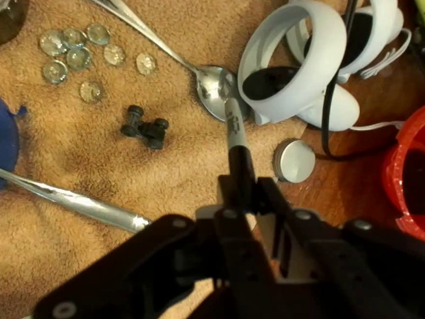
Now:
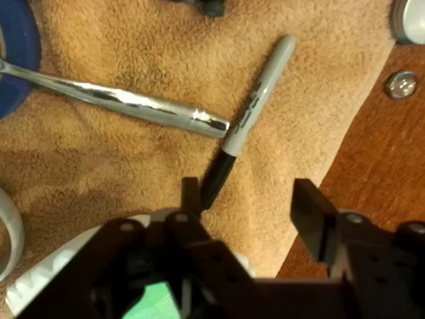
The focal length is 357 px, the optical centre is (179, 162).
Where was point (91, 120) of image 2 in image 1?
[50, 216]
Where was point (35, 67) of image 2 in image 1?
[12, 170]
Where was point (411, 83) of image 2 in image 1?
hidden
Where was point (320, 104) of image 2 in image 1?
hidden
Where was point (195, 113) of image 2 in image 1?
[135, 217]
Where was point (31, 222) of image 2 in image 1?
out of view
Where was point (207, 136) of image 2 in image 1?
hidden
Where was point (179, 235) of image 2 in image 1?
on the gripper
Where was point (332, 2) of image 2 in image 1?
hidden
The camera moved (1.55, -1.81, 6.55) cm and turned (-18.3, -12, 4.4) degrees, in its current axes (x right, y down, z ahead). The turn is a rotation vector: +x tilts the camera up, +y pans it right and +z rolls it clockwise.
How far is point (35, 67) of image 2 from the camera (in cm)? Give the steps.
Match in image 1: (12, 170)
Lens distortion: small
Corrected for the turn = (12, 170) rotated by (18.3, 12, -4.4) degrees = (89, 66)
Shift in x = 89 - 35 = 54 px
Pixels from centre = 89 - 179 = -90 px
Depth = (focal length · move right - pixels from centre · move ahead) / shift = (357 · 1.55 - (-90) · 6.55) / 54 = (553.35 - (-589.5)) / 54 = 1142.85 / 54 = 21.2 cm
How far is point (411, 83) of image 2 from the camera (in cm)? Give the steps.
Match in image 1: hidden, so can't triangulate
Estimated depth ≈ 25.6 cm
